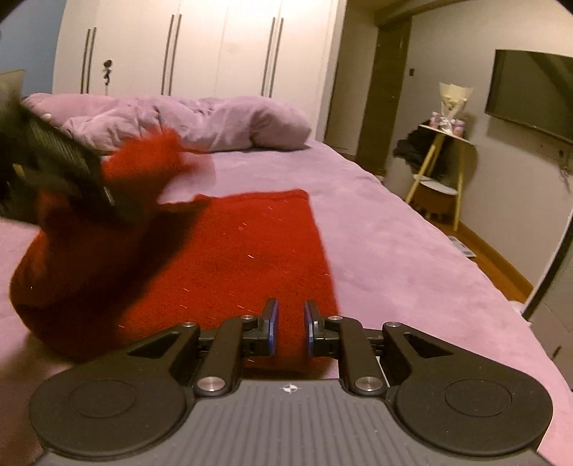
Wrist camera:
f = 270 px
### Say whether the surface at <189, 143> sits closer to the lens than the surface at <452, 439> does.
no

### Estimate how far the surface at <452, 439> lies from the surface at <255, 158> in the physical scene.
~75 centimeters

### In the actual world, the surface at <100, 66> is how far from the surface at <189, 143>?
Approximately 183 centimeters.

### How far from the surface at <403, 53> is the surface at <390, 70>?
33 centimeters

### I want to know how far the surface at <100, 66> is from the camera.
Its depth is about 141 centimeters.

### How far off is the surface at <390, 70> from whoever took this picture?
It's about 270 centimeters away.

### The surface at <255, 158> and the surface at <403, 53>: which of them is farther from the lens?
The surface at <403, 53> is further away.

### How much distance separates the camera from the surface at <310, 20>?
Close to 154 centimeters.

